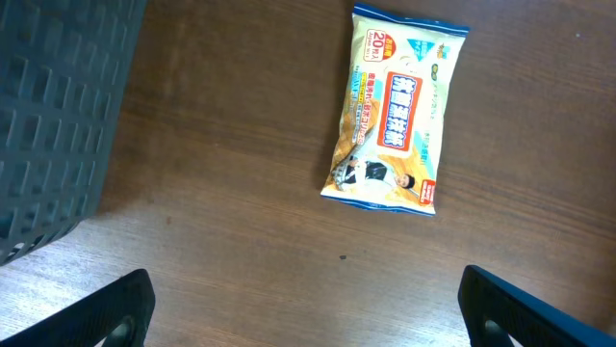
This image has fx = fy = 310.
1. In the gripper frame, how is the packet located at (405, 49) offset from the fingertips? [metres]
0.109 metres right, then 0.044 metres up, then 0.307 metres forward.
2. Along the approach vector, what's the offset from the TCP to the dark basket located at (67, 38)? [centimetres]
19.5 centimetres.
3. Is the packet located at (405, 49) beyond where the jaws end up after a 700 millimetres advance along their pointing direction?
No.
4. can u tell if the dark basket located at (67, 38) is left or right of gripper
Left.
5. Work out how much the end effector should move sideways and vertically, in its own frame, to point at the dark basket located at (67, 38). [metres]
0.190 metres left, then 0.061 metres up.
